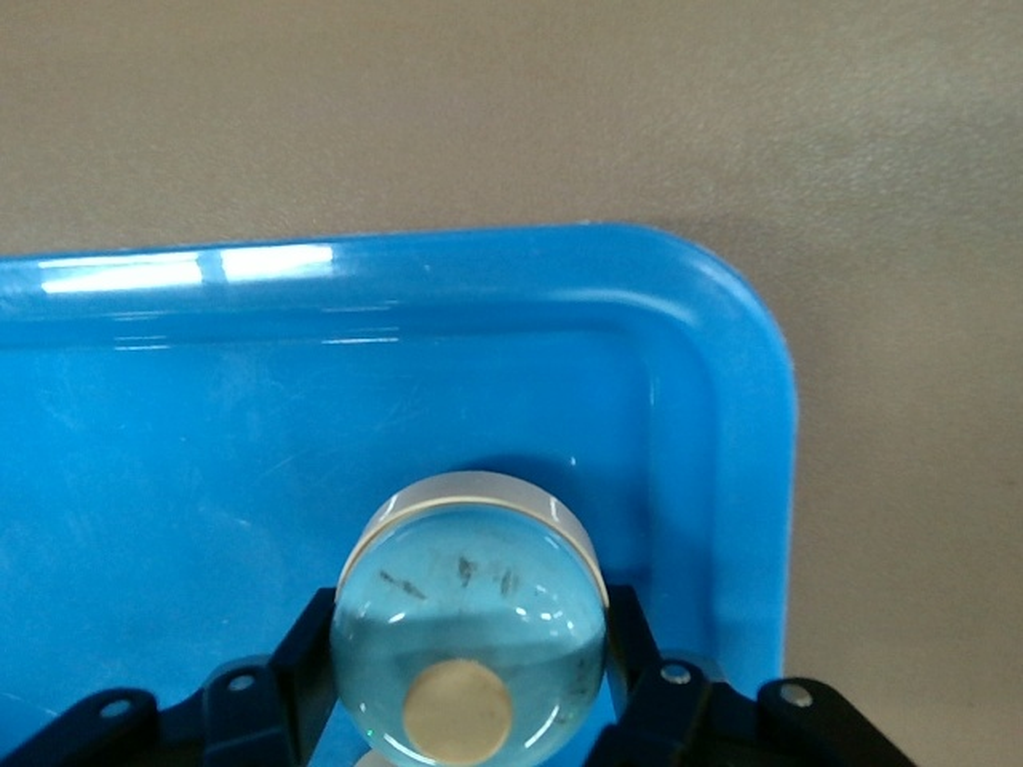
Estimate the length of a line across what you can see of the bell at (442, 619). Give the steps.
Actual size ≈ 5.5 cm
Opposite edges: (333, 619), (606, 619)
Size in the image = 606 - 333 = 273 px
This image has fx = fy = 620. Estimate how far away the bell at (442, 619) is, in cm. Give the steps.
Depth = focal length · actual size / size in the image = 620 · 5.5 / 273 = 12.5 cm
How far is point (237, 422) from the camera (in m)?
0.163
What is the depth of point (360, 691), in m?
0.119
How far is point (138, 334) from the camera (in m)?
0.157
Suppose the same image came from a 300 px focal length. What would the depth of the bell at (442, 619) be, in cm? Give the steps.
Depth = focal length · actual size / size in the image = 300 · 5.5 / 273 = 6.0 cm
